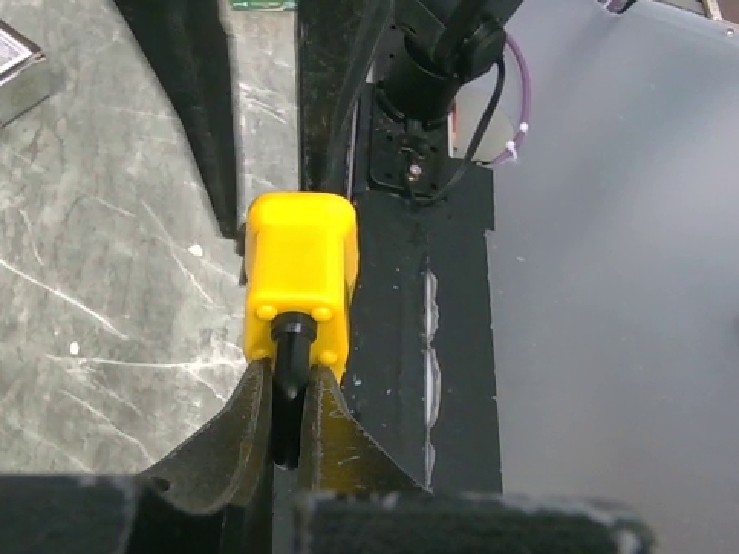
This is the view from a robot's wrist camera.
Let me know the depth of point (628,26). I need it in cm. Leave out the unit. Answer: 73.0
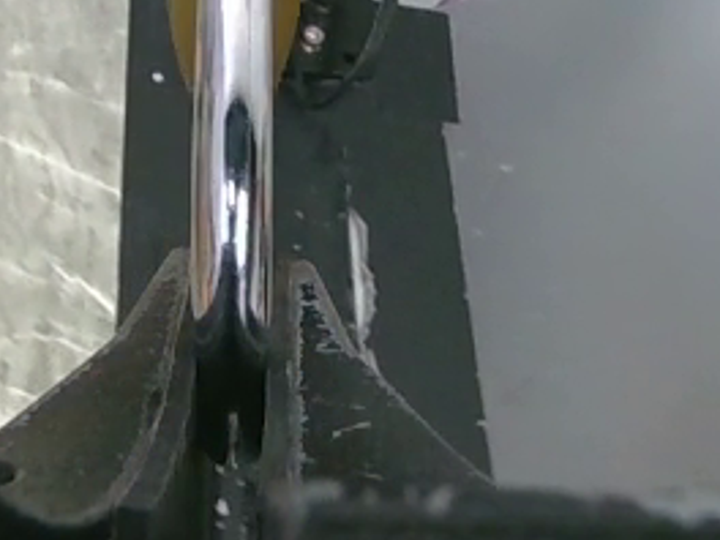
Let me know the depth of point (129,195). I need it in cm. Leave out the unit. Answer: 45.6
